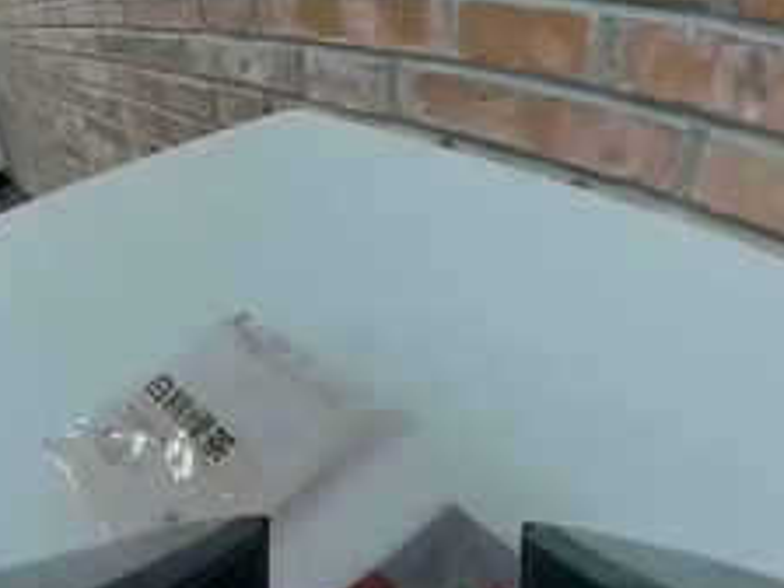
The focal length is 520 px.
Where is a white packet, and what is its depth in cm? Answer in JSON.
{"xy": [236, 425], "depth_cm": 18.0}
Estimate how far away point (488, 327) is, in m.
0.231
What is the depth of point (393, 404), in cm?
19.6
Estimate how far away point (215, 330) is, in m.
0.222
